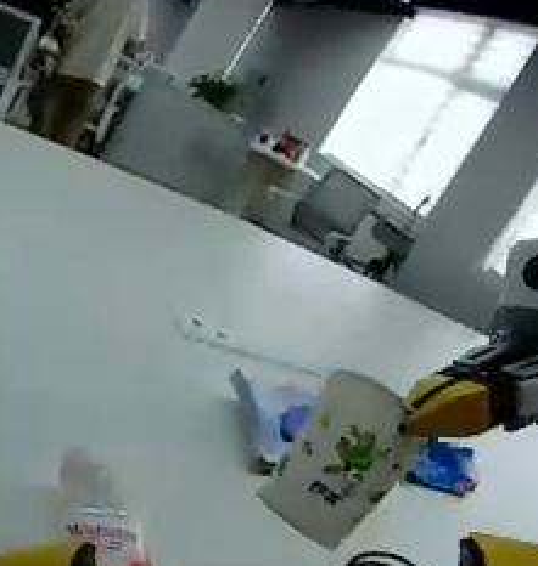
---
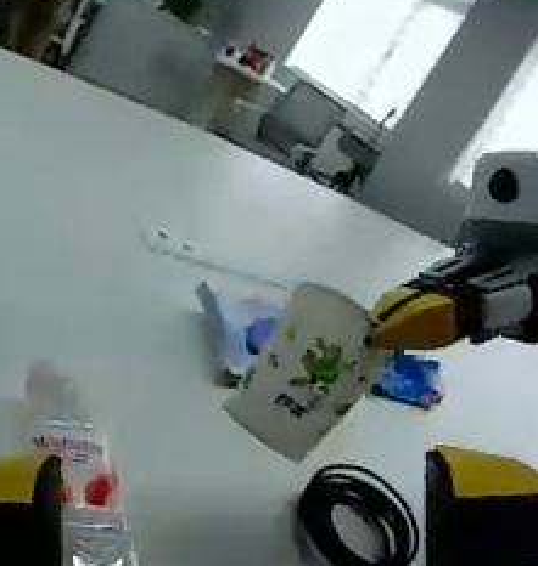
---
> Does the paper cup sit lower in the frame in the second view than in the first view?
No.
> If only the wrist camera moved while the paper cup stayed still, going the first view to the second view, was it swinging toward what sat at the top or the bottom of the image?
The bottom.
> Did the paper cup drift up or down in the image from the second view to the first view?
Down.
